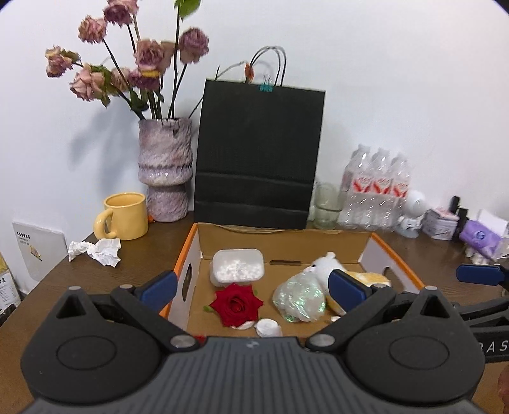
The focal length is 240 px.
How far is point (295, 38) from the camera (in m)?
0.478
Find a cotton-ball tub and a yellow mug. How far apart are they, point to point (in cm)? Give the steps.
Cotton-ball tub: at (237, 265), depth ≈ 29.4 cm
Yellow mug: at (126, 217), depth ≈ 43.2 cm
Difference across the image ≈ 24.4 cm
Depth difference = 43.2 − 29.4 = 13.8 cm
Straight-line distance = √(difference across the image² + depth difference²) = √(24.4² + 13.8²) = 28.0 cm
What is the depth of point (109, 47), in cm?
47.1
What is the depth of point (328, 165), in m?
0.605
